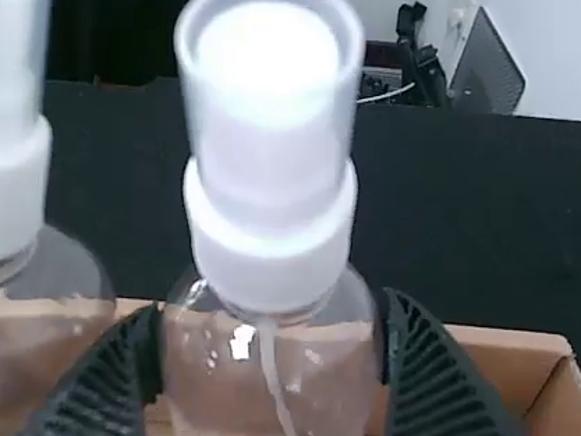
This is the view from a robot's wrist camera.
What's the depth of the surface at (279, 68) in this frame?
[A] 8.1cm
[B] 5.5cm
[A] 8.1cm

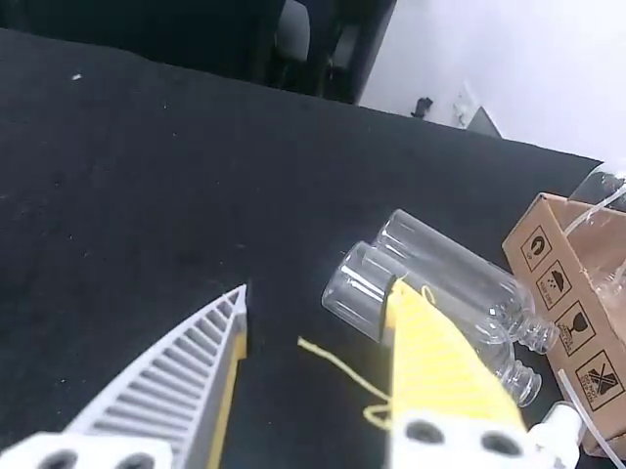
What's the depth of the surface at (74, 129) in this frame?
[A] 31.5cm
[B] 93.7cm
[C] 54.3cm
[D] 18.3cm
[A] 31.5cm

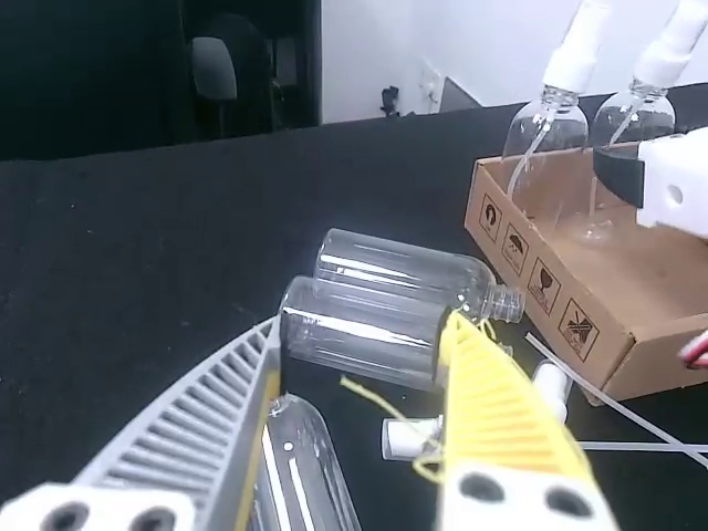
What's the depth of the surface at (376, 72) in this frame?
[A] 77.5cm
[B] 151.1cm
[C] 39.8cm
[B] 151.1cm

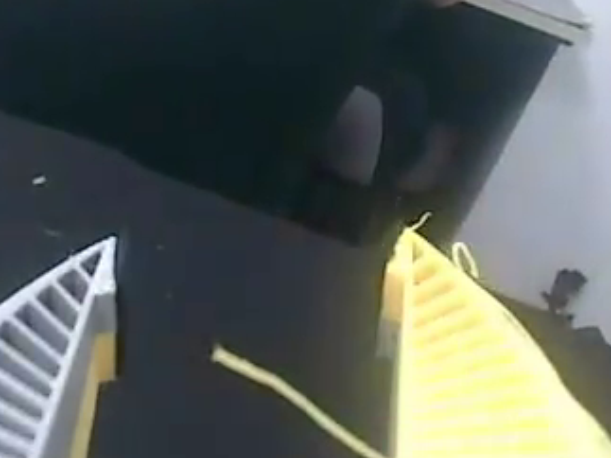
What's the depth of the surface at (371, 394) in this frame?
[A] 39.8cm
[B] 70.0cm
[A] 39.8cm

